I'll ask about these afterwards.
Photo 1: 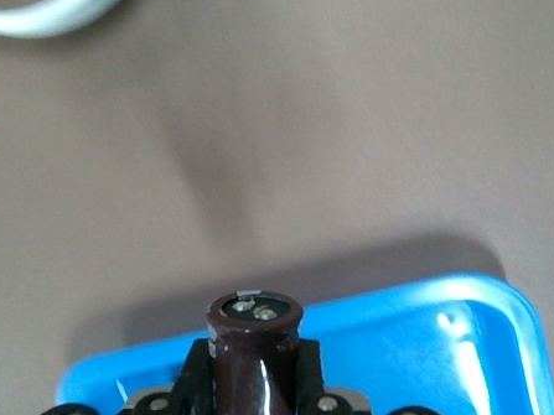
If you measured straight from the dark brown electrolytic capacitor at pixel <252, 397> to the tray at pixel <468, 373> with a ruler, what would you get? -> 0.166 m
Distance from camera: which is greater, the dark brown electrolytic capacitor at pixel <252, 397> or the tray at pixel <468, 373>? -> the tray
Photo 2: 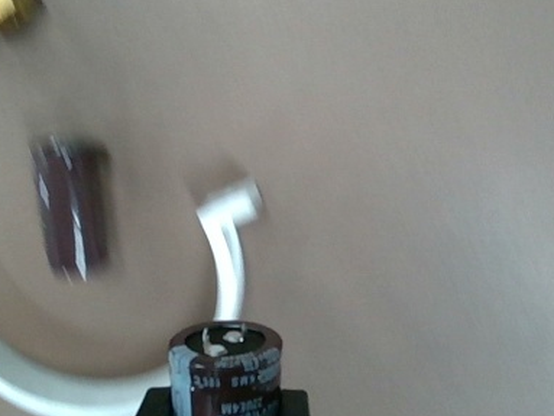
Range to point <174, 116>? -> 0.268 m
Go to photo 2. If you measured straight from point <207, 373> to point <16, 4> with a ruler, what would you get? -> 0.189 m
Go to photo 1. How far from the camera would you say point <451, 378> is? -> 0.264 m
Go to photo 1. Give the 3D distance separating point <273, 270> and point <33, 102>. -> 0.161 m
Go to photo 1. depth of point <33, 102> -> 0.263 m
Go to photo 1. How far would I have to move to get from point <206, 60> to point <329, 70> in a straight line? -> 0.063 m
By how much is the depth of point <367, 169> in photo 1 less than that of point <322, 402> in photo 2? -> 0.063 m
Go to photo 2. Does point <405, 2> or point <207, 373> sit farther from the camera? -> point <405, 2>
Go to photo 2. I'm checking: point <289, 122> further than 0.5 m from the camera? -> no
